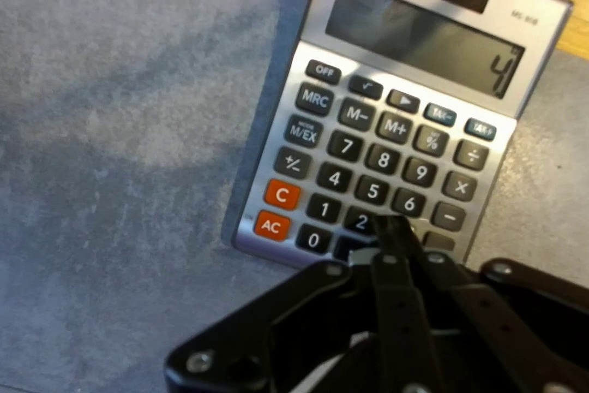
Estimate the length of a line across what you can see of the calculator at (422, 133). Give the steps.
Actual size ≈ 10.1 cm
Edge pixels: (284, 88), (502, 160)
Size in the image = √((502 - 284)² + (160 - 88)²) = 230 px
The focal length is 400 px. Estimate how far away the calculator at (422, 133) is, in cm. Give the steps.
Distance from the camera = focal length · actual size / size in the image = 400 · 10.1 / 230 = 17.6 cm
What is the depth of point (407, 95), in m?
0.171
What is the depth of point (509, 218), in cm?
19.5
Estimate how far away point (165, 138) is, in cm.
18.0
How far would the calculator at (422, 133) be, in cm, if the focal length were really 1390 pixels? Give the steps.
Distance from the camera = focal length · actual size / size in the image = 1390 · 10.1 / 230 = 61.0 cm
